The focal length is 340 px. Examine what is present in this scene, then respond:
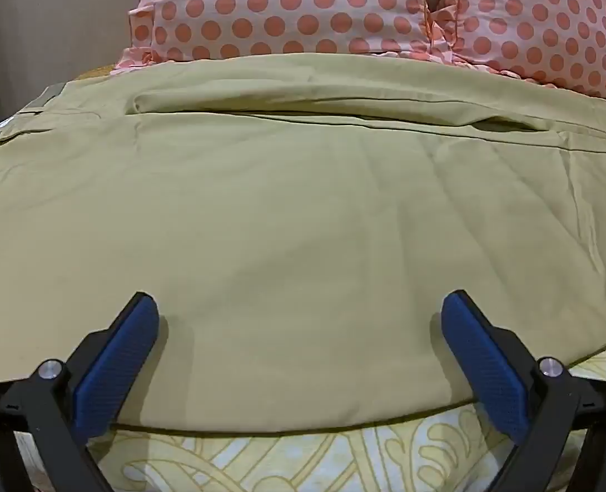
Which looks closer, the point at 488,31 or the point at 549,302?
the point at 549,302

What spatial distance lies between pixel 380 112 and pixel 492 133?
9.2 centimetres

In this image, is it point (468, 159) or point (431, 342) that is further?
point (468, 159)

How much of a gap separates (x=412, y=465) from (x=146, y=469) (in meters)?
0.077

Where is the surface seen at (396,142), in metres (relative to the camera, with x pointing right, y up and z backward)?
(0.058, 0.064, -0.201)

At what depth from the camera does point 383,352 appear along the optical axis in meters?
0.104

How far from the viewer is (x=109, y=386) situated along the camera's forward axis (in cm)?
7.3

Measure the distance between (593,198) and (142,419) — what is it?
26.5 cm

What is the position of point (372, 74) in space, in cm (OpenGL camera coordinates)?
(7.4, 18.0, -32.3)

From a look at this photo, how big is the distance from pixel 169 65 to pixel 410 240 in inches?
14.45

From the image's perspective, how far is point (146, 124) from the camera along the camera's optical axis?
219 millimetres

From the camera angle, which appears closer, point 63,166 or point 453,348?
point 453,348

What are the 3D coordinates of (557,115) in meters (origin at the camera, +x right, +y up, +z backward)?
(0.276, 0.130, -0.271)

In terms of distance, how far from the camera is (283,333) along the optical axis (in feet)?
0.365

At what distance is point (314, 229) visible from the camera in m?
0.143

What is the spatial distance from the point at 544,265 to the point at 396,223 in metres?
0.072

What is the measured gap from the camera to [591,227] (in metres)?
0.143

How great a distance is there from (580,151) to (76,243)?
36.4cm

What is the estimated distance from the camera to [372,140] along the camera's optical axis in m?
0.201

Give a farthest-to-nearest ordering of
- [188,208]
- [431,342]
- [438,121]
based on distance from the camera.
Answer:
[438,121] > [188,208] > [431,342]

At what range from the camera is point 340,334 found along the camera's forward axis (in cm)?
10.9

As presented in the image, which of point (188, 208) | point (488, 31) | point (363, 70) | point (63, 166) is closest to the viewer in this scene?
point (188, 208)

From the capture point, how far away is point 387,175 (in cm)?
17.1
